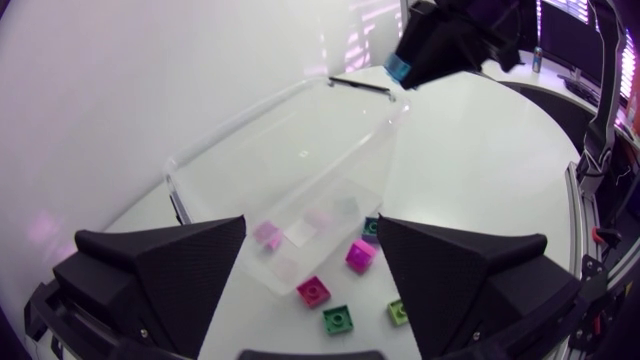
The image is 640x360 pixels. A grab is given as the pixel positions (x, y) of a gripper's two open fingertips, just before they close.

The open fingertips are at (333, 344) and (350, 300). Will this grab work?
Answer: Yes

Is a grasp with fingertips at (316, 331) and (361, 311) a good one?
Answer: Yes

